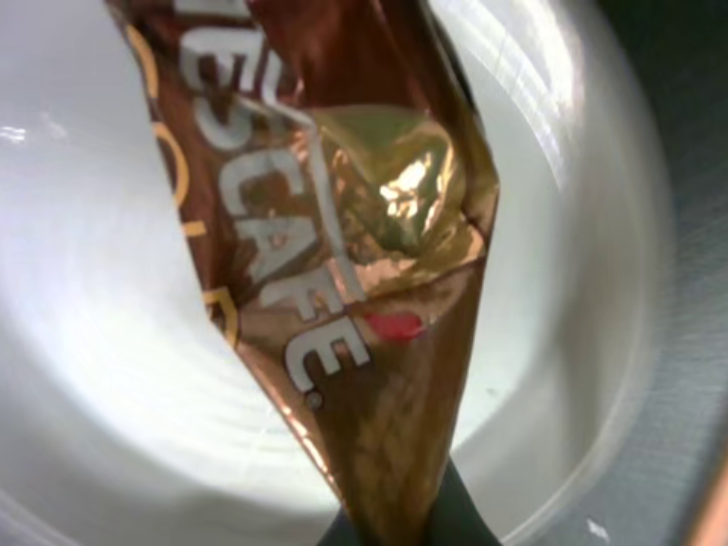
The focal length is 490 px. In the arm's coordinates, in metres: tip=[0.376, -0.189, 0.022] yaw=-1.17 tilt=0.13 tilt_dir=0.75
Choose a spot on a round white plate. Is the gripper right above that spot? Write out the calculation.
Round white plate: at (111, 440)
Going straight down, the gripper lands at: (416, 359)
Gap right in the image ≈ -0.088 m
Gap up in the image ≈ -0.029 m
Image right, in the arm's axes = (cos(yaw), sin(yaw)) = (cos(-1.17), sin(-1.17)) = (0.390, -0.921)
Image up, in the arm's axes = (-sin(yaw), cos(yaw)) = (0.921, 0.390)
Move = gap right × image right + gap up × image up = -0.088 × (0.390, -0.921) + (-0.029) × (0.921, 0.390) = (-0.061, 0.070) m
New position = tip + move = (0.376, -0.189) + (-0.061, 0.070) = (0.315, -0.119) m
Distance to move = √((-0.061)² + 0.070²) = 0.093 m
Lined up (within 0.02 m)? 0.093 ≥ 0.02, so no
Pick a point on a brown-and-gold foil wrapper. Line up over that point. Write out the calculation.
Brown-and-gold foil wrapper: at (316, 123)
Going straight down, the gripper lands at: (416, 359)
Gap right in the image ≈ -0.019 m
Gap up in the image ≈ 0.059 m
Image right, in the arm's axes = (cos(yaw), sin(yaw)) = (cos(-1.17), sin(-1.17)) = (0.390, -0.921)
Image up, in the arm's axes = (-sin(yaw), cos(yaw)) = (0.921, 0.390)
Move = gap right × image right + gap up × image up = -0.019 × (0.390, -0.921) + 0.059 × (0.921, 0.390) = (0.047, 0.041) m
New position = tip + move = (0.376, -0.189) + (0.047, 0.041) = (0.423, -0.148) m
Distance to move = √(0.047² + 0.041²) = 0.062 m
Lined up already (within 0.02 m)? 0.062 ≥ 0.02, so no
